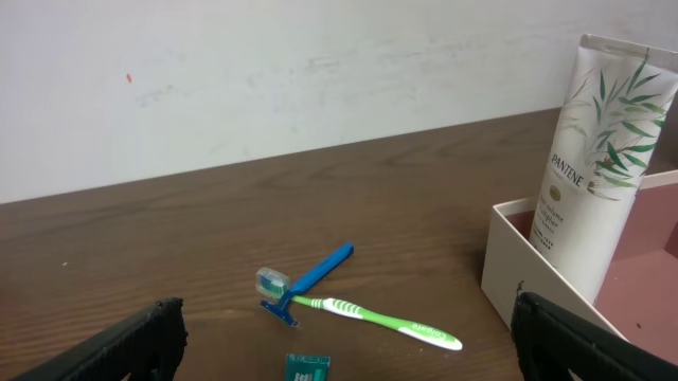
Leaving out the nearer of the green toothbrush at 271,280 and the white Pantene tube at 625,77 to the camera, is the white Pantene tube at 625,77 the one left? no
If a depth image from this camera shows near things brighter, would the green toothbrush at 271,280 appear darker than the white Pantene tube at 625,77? yes
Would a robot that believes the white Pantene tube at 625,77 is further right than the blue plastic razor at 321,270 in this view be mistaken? no
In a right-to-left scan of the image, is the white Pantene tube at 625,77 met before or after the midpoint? before
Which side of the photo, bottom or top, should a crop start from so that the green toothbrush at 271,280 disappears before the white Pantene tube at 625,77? bottom
